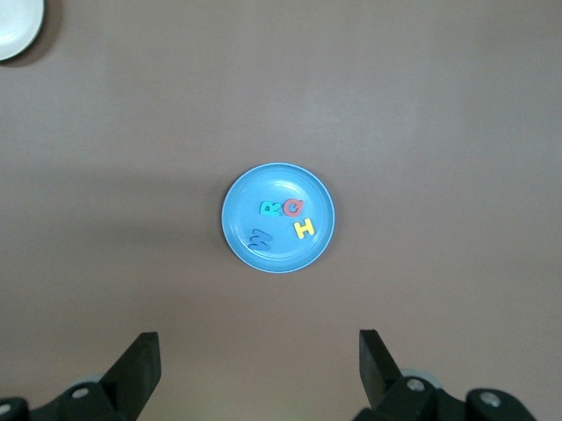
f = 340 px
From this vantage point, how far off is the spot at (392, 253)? 63.4 centimeters.
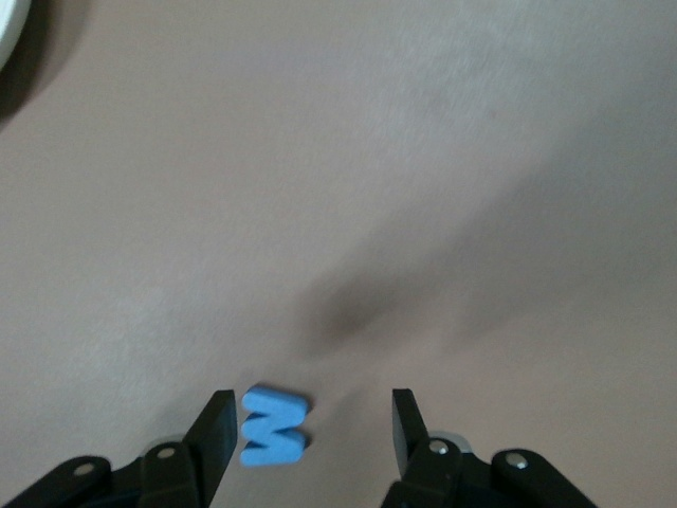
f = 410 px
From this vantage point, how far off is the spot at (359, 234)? 19.9 centimeters.
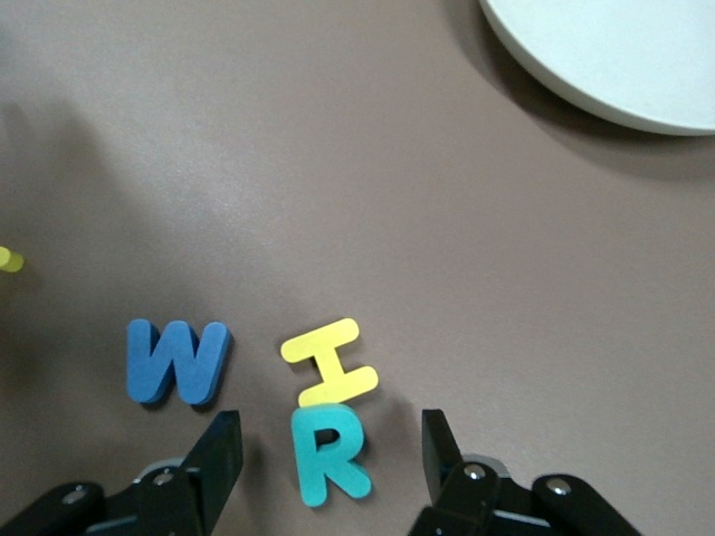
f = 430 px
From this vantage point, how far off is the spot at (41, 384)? 16.6 centimeters.
